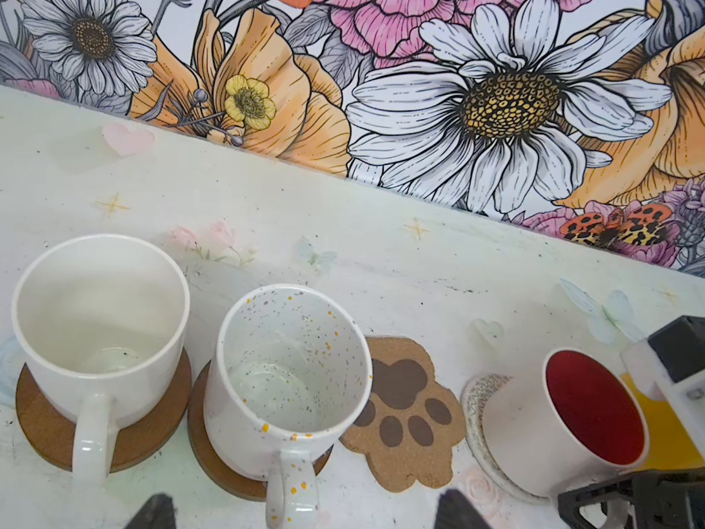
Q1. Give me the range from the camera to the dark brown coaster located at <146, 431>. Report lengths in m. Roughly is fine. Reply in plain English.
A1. In camera coordinates, the dark brown coaster located at <146, 431> has a depth of 0.27 m.

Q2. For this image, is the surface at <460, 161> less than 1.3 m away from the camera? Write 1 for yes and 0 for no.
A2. 1

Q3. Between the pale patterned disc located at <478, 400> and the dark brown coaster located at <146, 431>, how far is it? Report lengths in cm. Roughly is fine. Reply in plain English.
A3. The vector from the dark brown coaster located at <146, 431> to the pale patterned disc located at <478, 400> has a length of 28 cm.

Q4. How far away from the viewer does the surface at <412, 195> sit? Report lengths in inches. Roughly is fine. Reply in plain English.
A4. Along the camera's viewing axis, the surface at <412, 195> is 24 in out.

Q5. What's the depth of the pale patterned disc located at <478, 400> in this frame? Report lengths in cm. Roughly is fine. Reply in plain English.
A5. From the lens, the pale patterned disc located at <478, 400> is about 40 cm away.

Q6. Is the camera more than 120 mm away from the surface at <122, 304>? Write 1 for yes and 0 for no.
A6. 1

